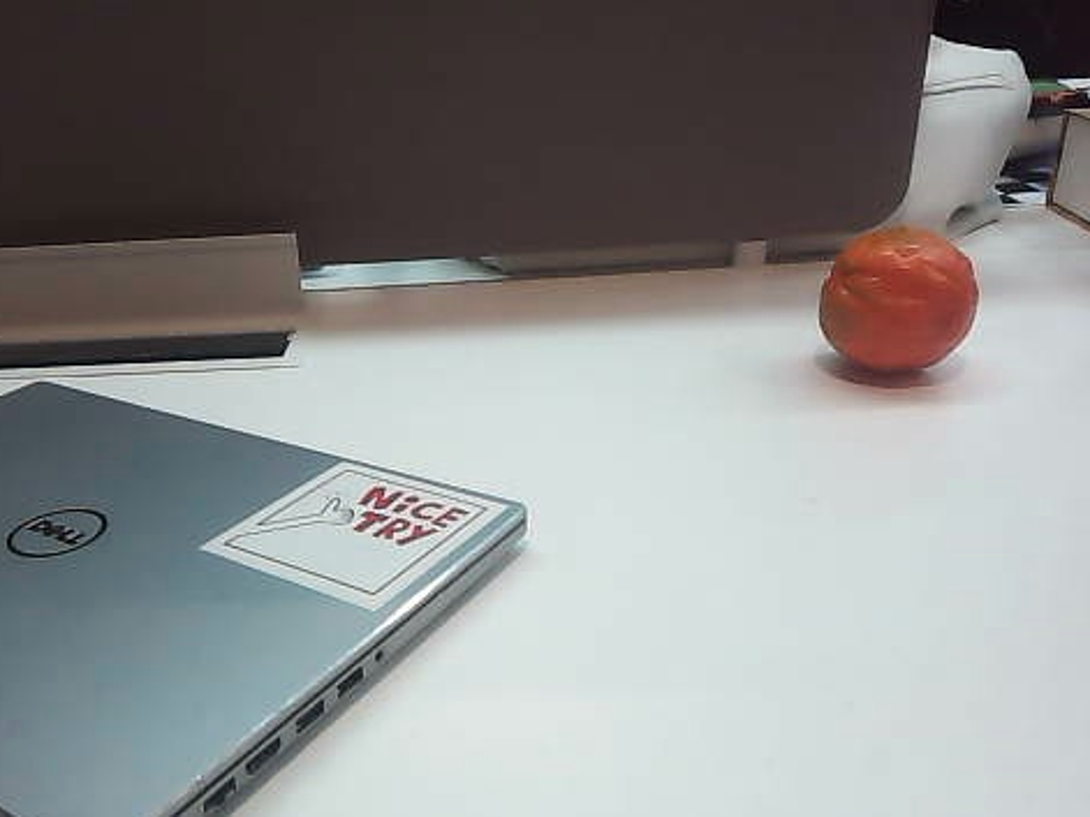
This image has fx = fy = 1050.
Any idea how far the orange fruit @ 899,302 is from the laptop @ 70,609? about 42.1 cm
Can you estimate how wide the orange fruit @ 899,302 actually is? about 7.4 cm
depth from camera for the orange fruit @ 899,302 about 53.4 cm
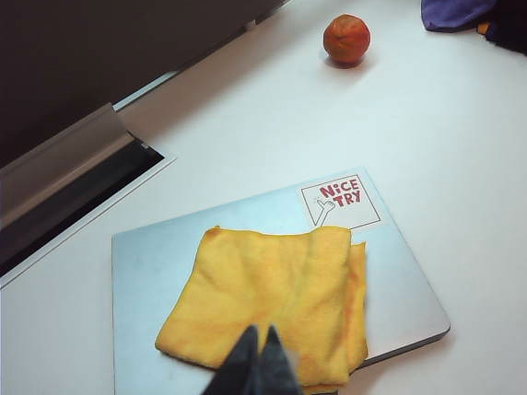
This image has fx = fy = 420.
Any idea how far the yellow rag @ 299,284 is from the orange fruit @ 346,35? about 43.4 cm
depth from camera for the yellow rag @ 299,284 about 40.4 cm
